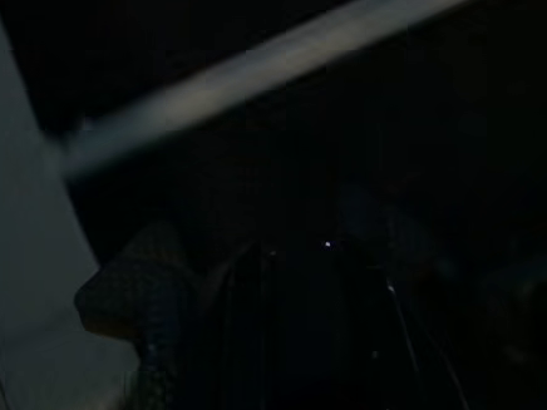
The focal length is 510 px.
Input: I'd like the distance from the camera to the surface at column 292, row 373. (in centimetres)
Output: 7
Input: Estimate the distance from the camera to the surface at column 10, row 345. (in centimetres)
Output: 73
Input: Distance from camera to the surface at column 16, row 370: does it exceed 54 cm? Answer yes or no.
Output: Yes.
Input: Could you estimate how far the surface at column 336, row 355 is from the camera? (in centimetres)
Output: 7
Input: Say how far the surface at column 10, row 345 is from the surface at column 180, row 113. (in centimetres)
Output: 42
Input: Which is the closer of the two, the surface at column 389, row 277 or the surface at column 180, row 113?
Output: surface at column 389, row 277
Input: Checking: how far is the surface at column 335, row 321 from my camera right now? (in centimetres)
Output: 8
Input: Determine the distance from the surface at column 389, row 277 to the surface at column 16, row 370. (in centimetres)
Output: 79
